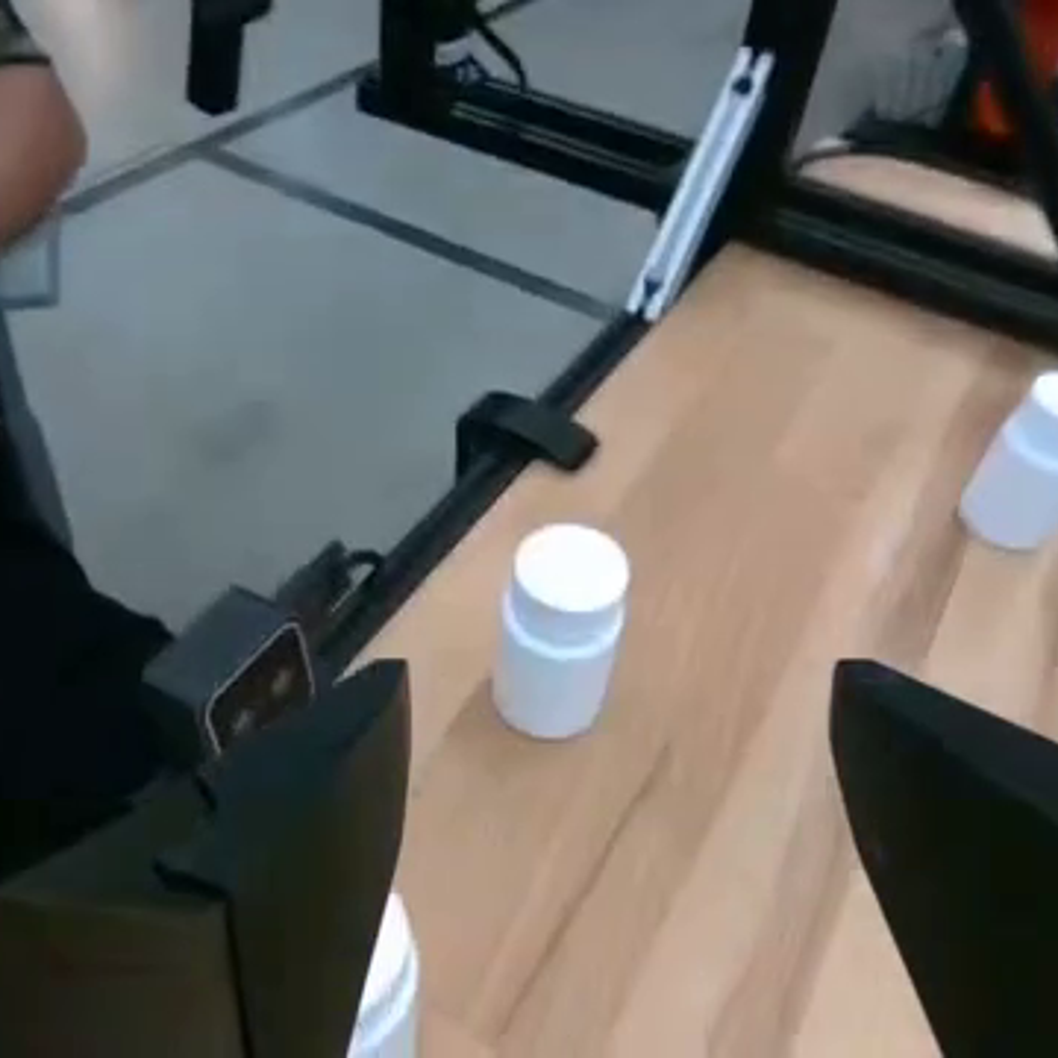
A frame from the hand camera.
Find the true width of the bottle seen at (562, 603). 35 millimeters
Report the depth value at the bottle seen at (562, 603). 282 millimeters
